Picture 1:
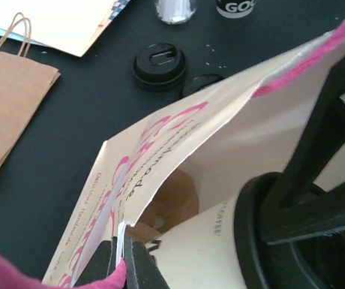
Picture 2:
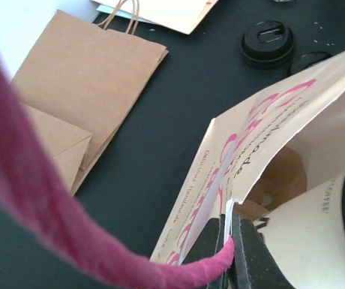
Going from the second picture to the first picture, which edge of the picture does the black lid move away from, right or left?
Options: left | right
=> right
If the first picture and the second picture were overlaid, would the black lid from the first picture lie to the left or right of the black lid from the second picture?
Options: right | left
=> left
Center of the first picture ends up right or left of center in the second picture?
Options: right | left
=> right
